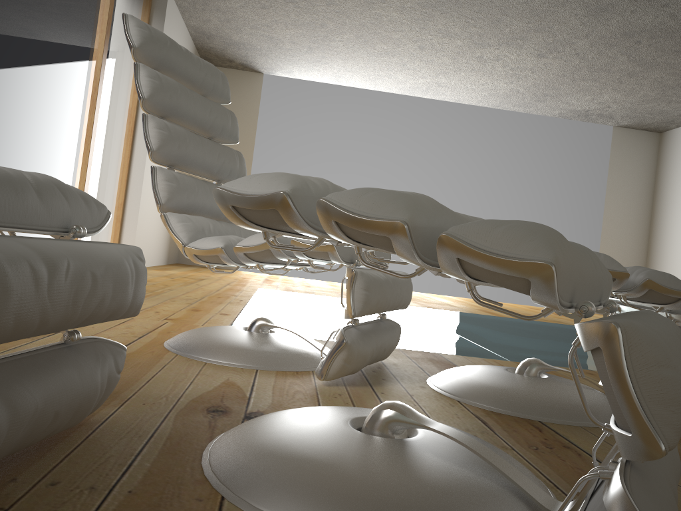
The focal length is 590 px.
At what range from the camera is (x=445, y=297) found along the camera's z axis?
706cm

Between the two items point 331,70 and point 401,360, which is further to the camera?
point 331,70

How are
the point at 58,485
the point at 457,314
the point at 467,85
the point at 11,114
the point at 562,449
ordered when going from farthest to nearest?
the point at 467,85, the point at 457,314, the point at 11,114, the point at 562,449, the point at 58,485

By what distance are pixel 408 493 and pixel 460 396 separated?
804mm

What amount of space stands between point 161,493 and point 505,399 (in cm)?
95

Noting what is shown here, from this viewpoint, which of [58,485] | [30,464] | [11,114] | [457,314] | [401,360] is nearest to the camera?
[58,485]

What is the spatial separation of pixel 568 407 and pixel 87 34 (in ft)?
12.0

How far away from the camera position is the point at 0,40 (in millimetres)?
2754

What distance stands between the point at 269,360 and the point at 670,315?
1.05 meters

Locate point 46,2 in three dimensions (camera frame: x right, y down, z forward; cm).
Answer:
(-158, -127, 317)

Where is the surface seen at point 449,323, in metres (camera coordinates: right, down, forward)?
(0.68, 0.53, 3.66)

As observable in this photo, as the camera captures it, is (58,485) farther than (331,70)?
No

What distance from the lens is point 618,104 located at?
678cm

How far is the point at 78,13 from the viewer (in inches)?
143

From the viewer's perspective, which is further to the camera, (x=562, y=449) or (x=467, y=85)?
(x=467, y=85)

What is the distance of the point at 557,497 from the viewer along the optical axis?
91 centimetres

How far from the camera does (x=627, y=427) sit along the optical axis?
542 mm

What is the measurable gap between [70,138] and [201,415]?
10.4 feet

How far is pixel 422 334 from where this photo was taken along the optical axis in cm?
286

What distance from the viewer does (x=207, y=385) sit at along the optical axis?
1332 mm

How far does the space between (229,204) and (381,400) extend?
0.79m

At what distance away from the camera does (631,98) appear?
21.3ft

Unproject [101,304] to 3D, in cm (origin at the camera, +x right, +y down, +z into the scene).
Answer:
(-33, 9, 83)
